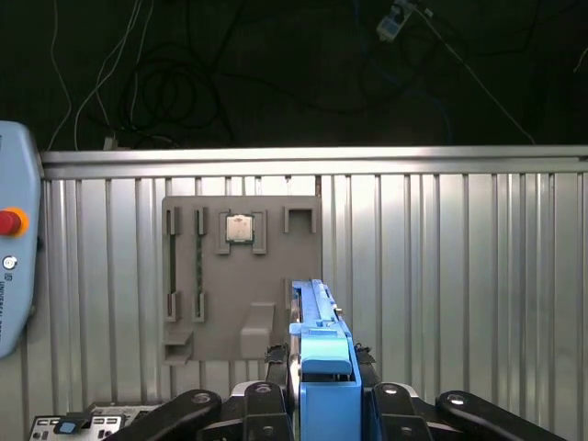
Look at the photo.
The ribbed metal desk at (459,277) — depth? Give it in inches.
Approx. 19.1 in
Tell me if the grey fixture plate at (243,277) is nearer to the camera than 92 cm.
Yep
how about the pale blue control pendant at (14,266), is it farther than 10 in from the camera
Yep
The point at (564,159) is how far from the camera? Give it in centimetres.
Approx. 48.6 cm
